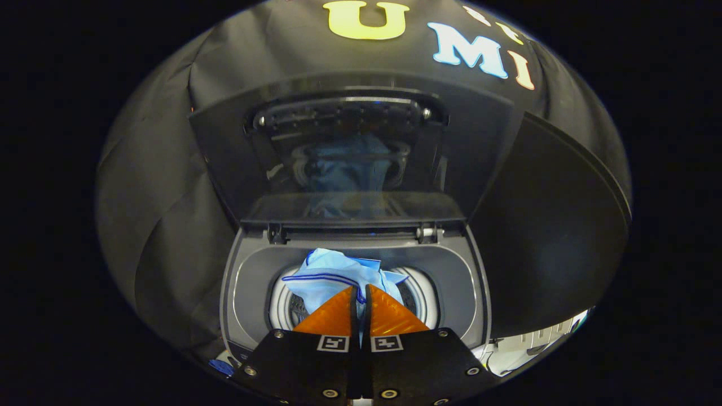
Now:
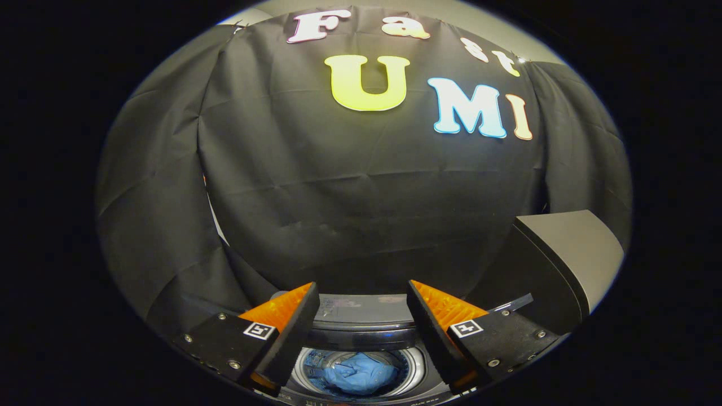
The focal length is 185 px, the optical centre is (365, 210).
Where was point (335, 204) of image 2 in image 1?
hidden
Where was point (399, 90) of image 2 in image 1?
[397, 25]
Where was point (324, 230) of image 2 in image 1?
hidden
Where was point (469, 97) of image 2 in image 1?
[470, 41]
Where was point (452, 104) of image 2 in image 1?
[452, 43]
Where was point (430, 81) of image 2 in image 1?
[429, 24]
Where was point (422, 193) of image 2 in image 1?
hidden
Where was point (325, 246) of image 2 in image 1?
hidden
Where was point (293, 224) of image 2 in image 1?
hidden
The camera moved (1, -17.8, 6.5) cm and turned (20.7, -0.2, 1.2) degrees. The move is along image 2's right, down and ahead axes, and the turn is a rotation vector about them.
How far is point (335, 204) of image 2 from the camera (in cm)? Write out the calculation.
In image 1: hidden, so can't triangulate
Estimated depth ≈ 59.5 cm
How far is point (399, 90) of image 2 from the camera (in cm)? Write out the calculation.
In image 1: (397, 25)
Lens distortion: too large to triangulate
Estimated depth ≈ 48.4 cm
